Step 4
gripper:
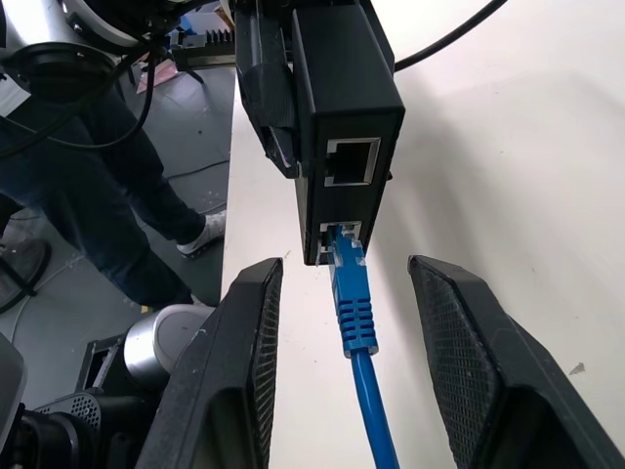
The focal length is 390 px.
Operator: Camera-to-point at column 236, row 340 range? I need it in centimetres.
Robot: 6.5cm
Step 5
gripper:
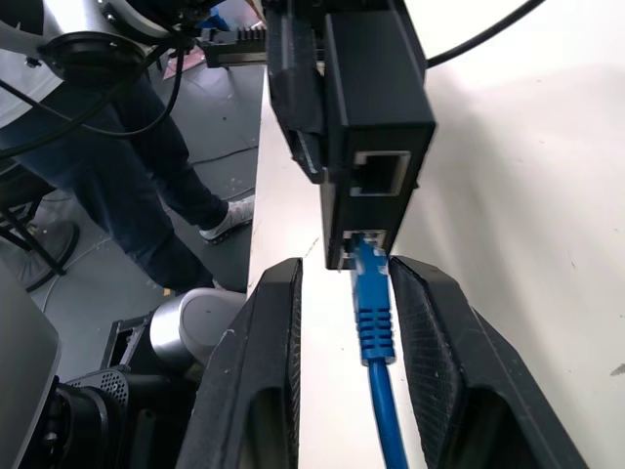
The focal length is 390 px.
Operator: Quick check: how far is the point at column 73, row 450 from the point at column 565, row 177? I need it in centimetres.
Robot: 35.1cm
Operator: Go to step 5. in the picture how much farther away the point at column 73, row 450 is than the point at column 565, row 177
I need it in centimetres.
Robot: 4.6cm
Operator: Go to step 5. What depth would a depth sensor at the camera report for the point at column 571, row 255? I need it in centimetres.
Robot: 18.7cm
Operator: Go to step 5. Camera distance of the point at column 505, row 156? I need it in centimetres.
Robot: 23.1cm
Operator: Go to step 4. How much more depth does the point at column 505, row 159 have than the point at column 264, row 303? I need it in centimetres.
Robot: 15.4cm
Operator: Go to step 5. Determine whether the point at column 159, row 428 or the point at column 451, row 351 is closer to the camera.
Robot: The point at column 451, row 351
